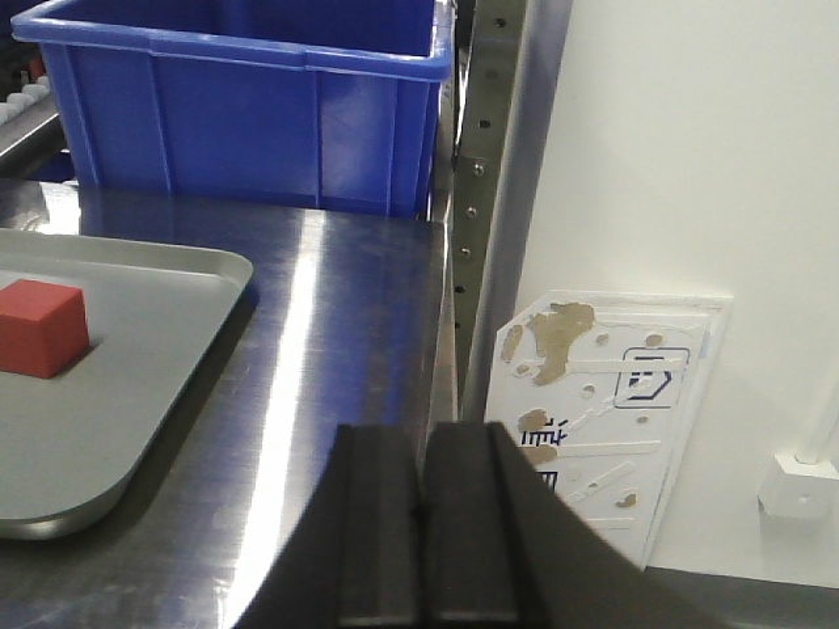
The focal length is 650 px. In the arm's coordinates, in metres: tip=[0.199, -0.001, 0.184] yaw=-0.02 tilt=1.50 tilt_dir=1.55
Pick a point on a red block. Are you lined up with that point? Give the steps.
Red block: at (45, 337)
Where the gripper would land, going straight down: (419, 454)
Offset right in the picture ~ -0.176 m
Offset up in the picture ~ 0.188 m
Picture right, in the arm's axes = (cos(yaw), sin(yaw)) = (cos(-0.02), sin(-0.02)) = (1.000, -0.020)
Picture up, in the arm's axes = (-sin(yaw), cos(yaw)) = (0.020, 1.000)
Move = offset right * picture right + offset up * picture up = -0.176 * (1.000, -0.020) + 0.188 * (0.020, 1.000) = (-0.172, 0.192) m
Goal = tip + move = (0.199, -0.001) + (-0.172, 0.192) = (0.027, 0.191) m
Distance to move = sqrt((-0.172)**2 + 0.192**2) = 0.258 m
Lined up (within 0.02 m)? 0.258 >= 0.02, so no
